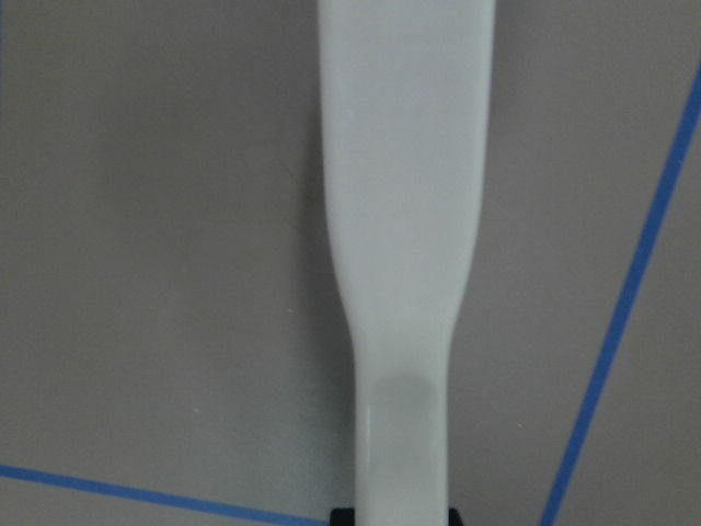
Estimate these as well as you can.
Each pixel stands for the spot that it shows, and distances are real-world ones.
- measured distance point (502, 334) to point (438, 448): 0.171 m.
- line length point (195, 489) to point (330, 251): 0.204 m.
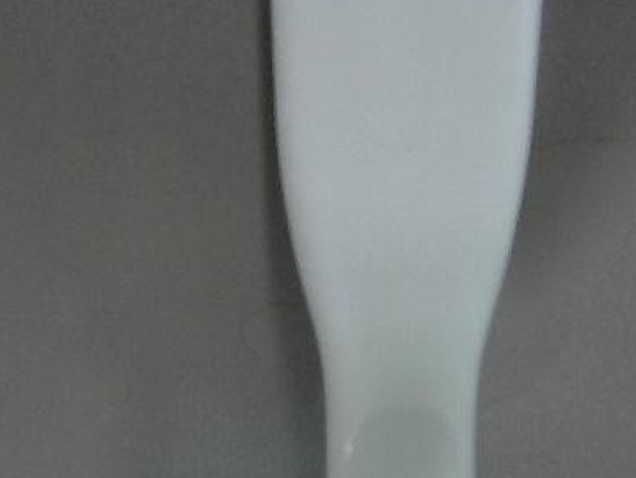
- measured distance point (391, 381) to point (166, 429): 0.074 m.
- line length point (31, 363) to point (212, 203): 0.064 m.
